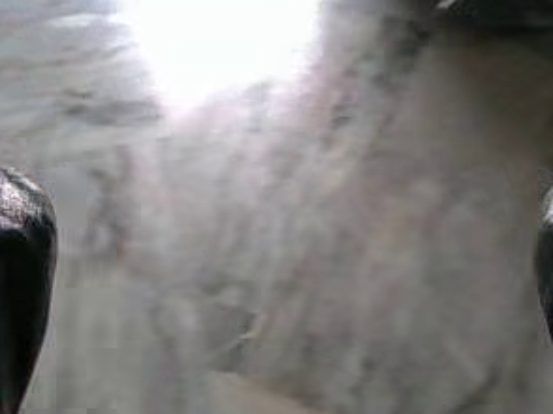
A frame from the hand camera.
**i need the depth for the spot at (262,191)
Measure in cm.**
117.0cm

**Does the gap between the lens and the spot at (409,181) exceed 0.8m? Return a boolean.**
True

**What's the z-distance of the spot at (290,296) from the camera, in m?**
1.036m

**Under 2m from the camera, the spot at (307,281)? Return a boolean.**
True

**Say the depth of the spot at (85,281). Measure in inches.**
41.2in

